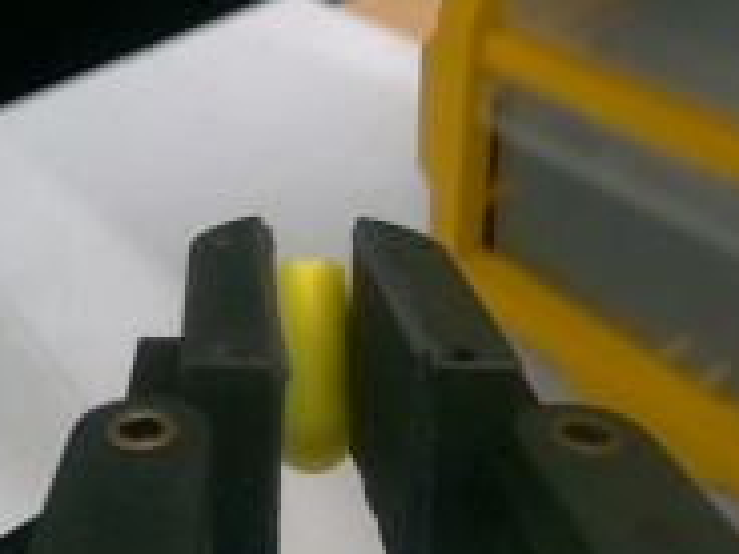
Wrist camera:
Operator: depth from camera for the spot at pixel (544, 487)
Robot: ~6.7 cm
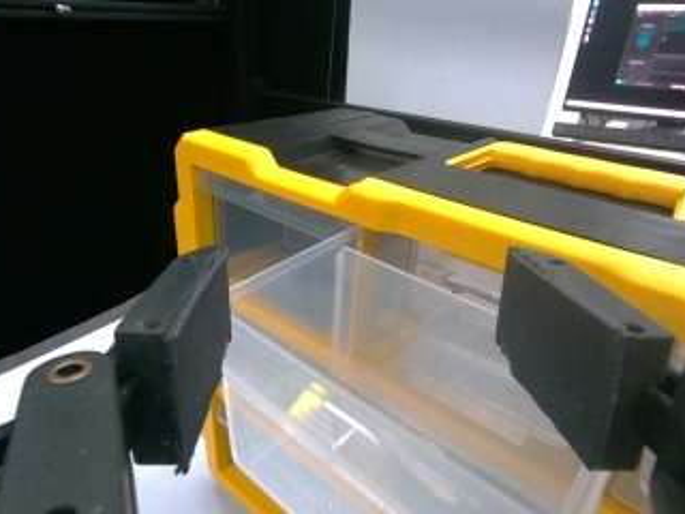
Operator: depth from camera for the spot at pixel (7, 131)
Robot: ~100.0 cm
